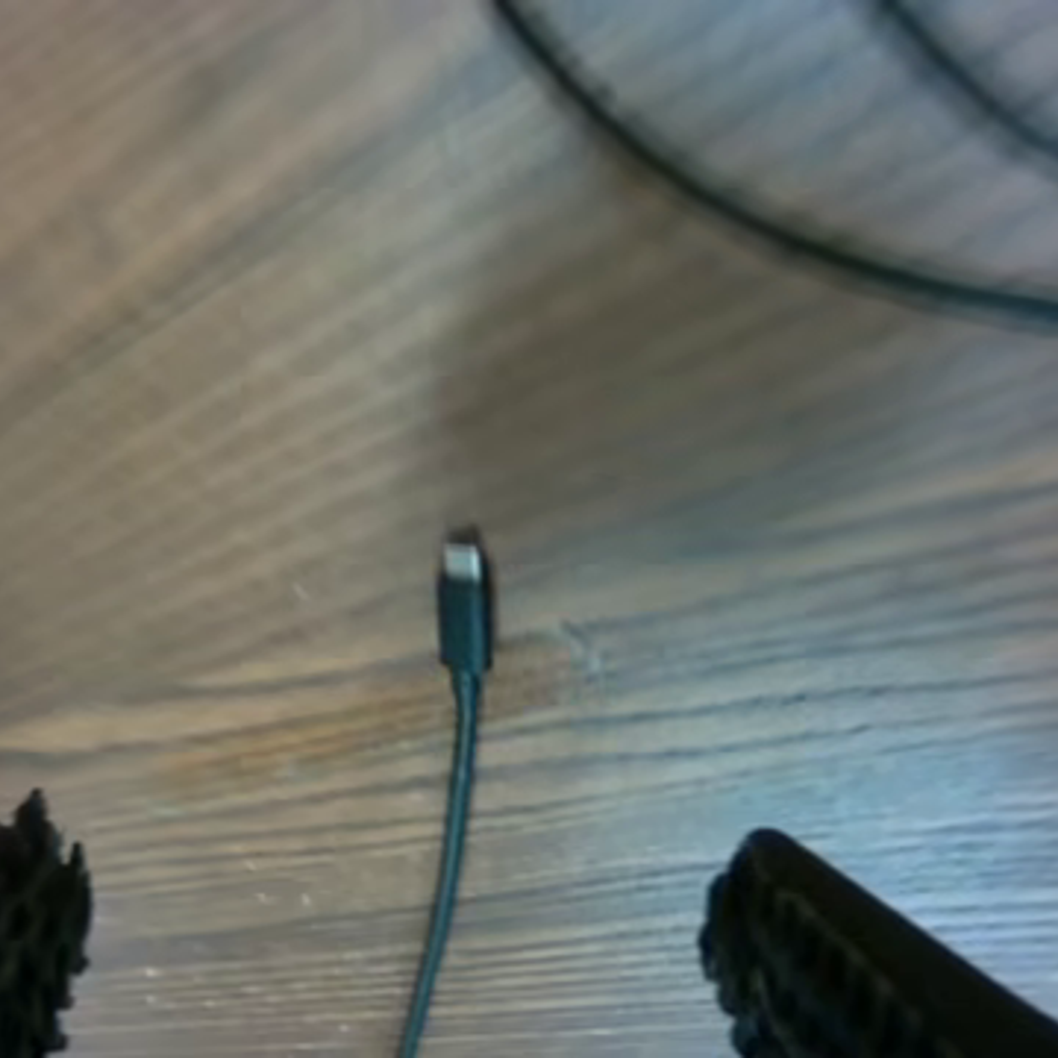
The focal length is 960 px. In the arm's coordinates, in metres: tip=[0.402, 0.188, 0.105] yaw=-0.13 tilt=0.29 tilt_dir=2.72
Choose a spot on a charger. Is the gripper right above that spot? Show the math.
Charger: at (465, 606)
Spot straight below the gripper: (570, 523)
Gap right in the picture: about -0.020 m
Gap up in the picture: about -0.019 m
Picture right, in the arm's axes = (cos(yaw), sin(yaw)) = (cos(-0.13), sin(-0.13)) = (0.992, -0.130)
Picture up, in the arm's axes = (-sin(yaw), cos(yaw)) = (0.130, 0.992)
Move = gap right * picture right + gap up * picture up = -0.020 * (0.992, -0.130) + (-0.019) * (0.130, 0.992) = (-0.022, -0.016) m
Target = tip + move = (0.402, 0.188) + (-0.022, -0.016) = (0.380, 0.172) m
Length of the move = sqrt((-0.022)^2 + (-0.016)^2) = 0.027 m
Lined up (within 0.02 m)? 0.027 >= 0.02, so no
